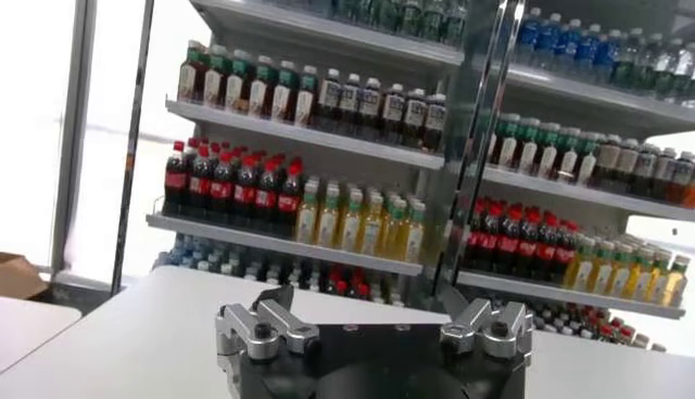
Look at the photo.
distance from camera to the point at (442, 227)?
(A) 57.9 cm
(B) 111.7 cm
(B)

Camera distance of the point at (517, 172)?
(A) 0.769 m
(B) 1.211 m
(B)

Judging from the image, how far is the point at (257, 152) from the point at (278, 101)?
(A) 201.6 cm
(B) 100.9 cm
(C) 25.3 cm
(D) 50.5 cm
(C)

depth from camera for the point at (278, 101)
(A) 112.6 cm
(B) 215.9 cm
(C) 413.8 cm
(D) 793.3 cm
(A)

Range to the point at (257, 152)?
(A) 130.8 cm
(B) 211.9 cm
(A)

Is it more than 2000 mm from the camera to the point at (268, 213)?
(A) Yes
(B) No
(B)

